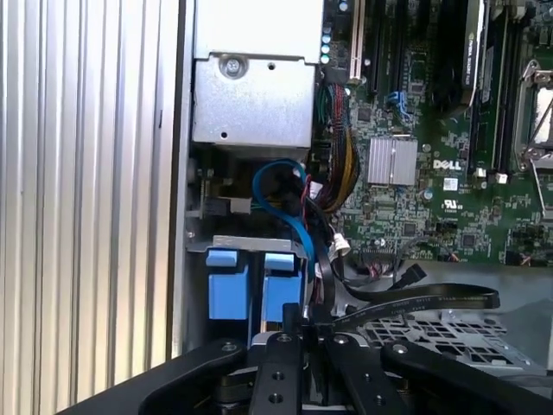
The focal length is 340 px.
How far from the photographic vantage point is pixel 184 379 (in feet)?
0.30

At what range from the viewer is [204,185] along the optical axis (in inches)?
8.09

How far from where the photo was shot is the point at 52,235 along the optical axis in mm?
350

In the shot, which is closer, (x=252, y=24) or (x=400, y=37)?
(x=252, y=24)

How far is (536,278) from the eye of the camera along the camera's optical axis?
13.35 inches

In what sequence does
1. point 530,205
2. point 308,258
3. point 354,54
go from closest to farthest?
point 308,258 < point 354,54 < point 530,205

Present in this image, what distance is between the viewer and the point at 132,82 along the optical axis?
1.124ft

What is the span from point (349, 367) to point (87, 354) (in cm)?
35.8

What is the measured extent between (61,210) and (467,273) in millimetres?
418

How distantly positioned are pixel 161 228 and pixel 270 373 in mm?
285

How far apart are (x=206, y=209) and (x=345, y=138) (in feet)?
0.37

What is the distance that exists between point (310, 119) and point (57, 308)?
0.34 meters

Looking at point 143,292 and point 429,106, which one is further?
point 143,292

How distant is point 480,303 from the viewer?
0.17 metres

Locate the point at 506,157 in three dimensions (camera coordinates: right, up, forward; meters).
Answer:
(0.212, 0.049, 0.312)

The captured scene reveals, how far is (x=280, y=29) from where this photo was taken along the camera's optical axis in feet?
0.57

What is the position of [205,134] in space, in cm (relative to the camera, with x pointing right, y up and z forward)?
(-3.8, 4.0, 17.9)

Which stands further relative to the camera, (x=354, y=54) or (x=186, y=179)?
(x=354, y=54)

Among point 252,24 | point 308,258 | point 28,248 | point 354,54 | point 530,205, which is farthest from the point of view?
point 28,248

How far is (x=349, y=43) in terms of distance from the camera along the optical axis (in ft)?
1.01

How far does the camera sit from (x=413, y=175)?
312 mm

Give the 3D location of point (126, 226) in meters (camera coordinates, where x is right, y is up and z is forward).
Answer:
(-0.154, -0.015, 0.349)
